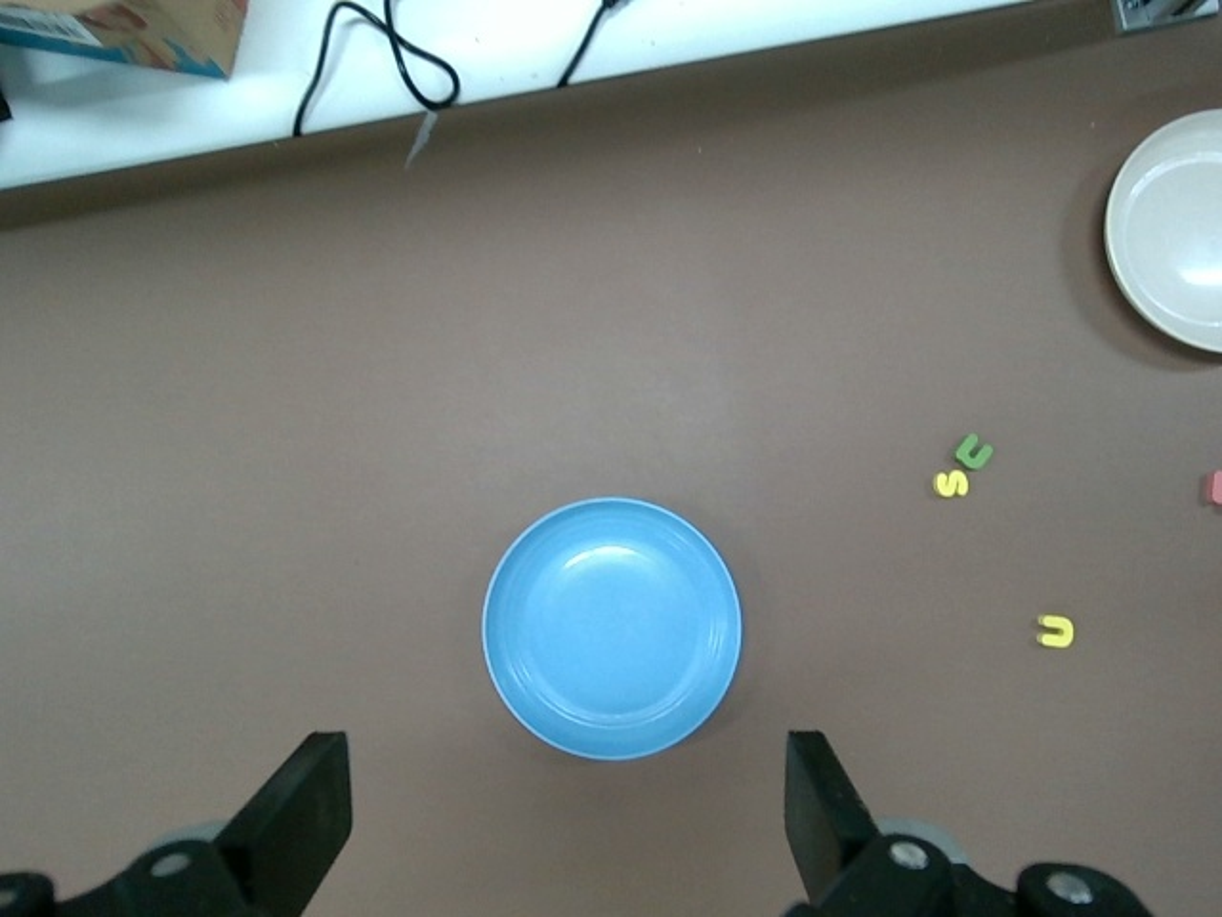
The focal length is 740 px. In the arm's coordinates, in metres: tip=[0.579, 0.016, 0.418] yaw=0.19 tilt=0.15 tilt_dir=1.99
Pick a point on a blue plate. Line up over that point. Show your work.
Blue plate: pixel (613, 619)
Where the gripper would land: (624, 576)
Gap right in the picture: about -0.010 m
Gap up in the picture: about -0.034 m
Picture right, in the arm's axes = (cos(yaw), sin(yaw)) = (cos(0.19), sin(0.19)) = (0.982, 0.189)
Picture up, in the arm's axes = (-sin(yaw), cos(yaw)) = (-0.189, 0.982)
Move = gap right * picture right + gap up * picture up = -0.010 * (0.982, 0.189) + (-0.034) * (-0.189, 0.982) = (-0.003, -0.035) m
Target = tip + move = (0.579, 0.016) + (-0.003, -0.035) = (0.576, -0.019) m
Length of the move = sqrt((-0.003)^2 + (-0.035)^2) = 0.035 m
Lined up already (within 0.02 m)? 0.035 >= 0.02, so no
